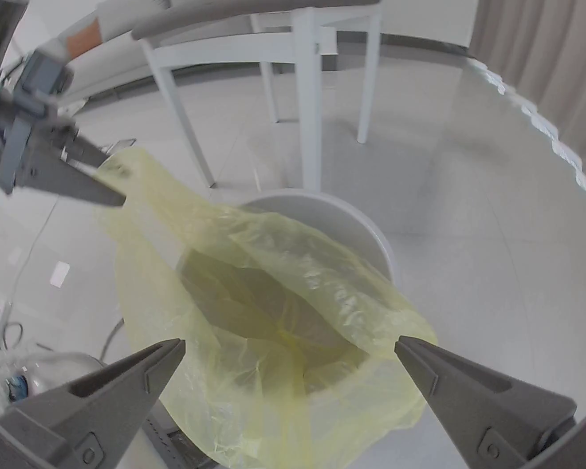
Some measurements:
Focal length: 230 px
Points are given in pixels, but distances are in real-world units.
I'd like to know the distance between pixel (387, 141) and pixel (110, 121).
It's about 153.8cm.
Not the pixel distance, the real one: how far is pixel (232, 120) from pixel (408, 248)?
Roughly 80.2cm.
Need depth of pixel (451, 100) from the camera.
I'd estimate 88.1cm.
Could you check if pixel (408, 248) is closer to the camera than 100cm?
Yes.
